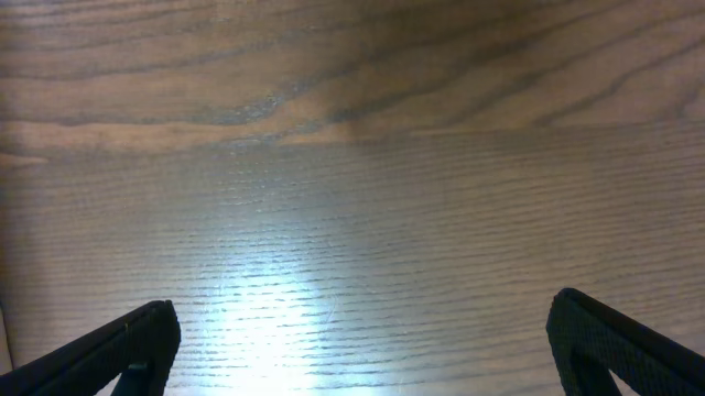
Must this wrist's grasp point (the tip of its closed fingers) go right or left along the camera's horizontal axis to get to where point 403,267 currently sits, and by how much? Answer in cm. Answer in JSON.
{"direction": "right", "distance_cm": 3.2}

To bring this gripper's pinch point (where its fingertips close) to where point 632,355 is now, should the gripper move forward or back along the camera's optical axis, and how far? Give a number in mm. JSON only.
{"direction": "back", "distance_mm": 29}

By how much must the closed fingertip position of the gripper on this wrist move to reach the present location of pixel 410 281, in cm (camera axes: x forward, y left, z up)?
(11.4, -3.6, -1.5)

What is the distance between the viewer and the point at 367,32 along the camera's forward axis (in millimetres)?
192

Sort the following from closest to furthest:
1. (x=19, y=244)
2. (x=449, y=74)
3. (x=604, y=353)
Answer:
(x=604, y=353)
(x=449, y=74)
(x=19, y=244)

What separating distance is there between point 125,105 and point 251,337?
156 mm

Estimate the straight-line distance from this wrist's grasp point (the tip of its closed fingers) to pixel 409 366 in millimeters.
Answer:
143

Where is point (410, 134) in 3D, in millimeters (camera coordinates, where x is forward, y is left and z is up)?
(198, -34, 34)

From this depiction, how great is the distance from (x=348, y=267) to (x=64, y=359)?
156 millimetres

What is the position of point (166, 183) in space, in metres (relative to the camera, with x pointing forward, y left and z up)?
(0.209, 0.107, 0.008)

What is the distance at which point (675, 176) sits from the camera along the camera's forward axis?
7.60 inches

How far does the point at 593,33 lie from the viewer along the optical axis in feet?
0.61

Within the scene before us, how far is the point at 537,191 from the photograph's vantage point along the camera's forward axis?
19.8 cm

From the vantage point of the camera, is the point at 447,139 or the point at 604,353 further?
the point at 447,139

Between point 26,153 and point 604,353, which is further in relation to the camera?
point 26,153

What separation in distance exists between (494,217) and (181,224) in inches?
7.15

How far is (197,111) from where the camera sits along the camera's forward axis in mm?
202

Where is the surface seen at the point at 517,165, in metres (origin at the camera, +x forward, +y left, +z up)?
(0.197, -0.093, 0.017)

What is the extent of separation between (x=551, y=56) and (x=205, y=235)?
217mm

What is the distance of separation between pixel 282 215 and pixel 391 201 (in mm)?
63

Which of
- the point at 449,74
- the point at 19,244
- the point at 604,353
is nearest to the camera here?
the point at 604,353

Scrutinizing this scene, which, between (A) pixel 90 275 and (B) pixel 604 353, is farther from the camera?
(A) pixel 90 275

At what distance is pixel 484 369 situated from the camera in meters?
0.21

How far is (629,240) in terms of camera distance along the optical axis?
7.82 inches

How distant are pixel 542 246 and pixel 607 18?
0.413 ft

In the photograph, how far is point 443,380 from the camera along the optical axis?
0.21 m

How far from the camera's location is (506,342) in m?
0.21
